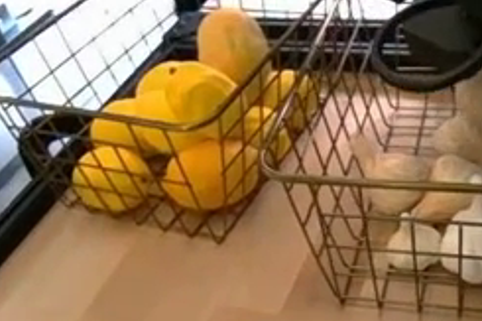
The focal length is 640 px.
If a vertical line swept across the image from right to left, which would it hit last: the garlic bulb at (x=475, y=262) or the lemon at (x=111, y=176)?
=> The lemon.
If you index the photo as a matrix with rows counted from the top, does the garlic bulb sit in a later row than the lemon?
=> Yes.
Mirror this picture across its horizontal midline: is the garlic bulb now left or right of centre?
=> Right.
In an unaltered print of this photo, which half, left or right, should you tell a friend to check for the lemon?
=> Left.
